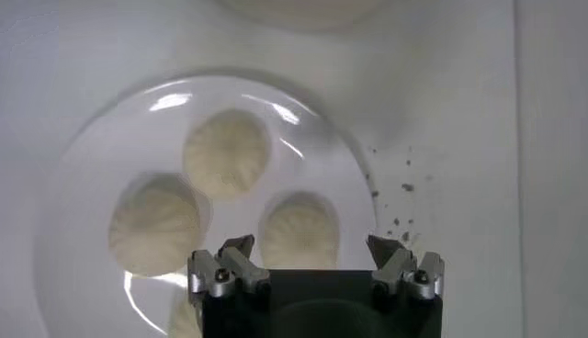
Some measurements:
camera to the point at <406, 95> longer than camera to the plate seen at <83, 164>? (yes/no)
Yes.
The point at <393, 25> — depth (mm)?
362 millimetres.
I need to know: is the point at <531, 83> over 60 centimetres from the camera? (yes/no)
No.
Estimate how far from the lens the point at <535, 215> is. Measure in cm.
36.1 centimetres.
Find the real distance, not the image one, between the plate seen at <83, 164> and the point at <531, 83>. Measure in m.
0.515 metres.
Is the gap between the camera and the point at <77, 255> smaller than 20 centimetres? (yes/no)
No.
